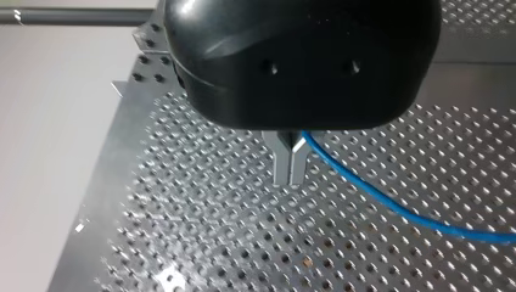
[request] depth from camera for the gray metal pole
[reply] It's roughly 59.7 cm from the lens.
